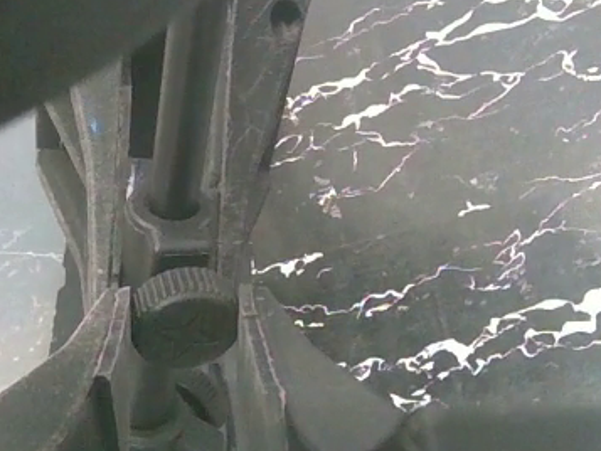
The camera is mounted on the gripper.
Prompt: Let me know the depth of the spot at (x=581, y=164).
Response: About 40.0 cm

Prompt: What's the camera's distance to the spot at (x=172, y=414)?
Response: About 18.2 cm

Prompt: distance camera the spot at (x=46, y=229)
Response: About 53.9 cm

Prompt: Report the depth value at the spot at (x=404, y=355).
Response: About 38.0 cm

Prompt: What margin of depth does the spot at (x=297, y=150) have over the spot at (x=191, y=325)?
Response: About 34.4 cm

